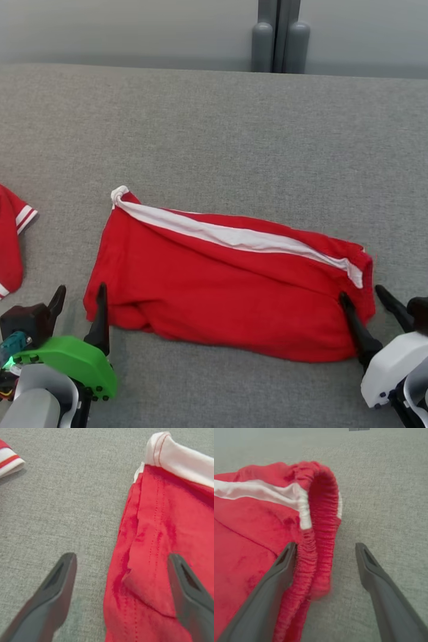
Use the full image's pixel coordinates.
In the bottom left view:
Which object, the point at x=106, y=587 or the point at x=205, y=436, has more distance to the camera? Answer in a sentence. Given the point at x=106, y=587 and the point at x=205, y=436, the farther one from the lens is the point at x=205, y=436.
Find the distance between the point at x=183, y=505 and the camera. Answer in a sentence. From the lens, the point at x=183, y=505 is about 6.7 in away.
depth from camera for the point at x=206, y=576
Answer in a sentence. From the viewpoint of this photo, the point at x=206, y=576 is 5.4 in away.
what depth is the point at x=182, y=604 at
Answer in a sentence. The distance from the camera to the point at x=182, y=604 is 3.2 in.
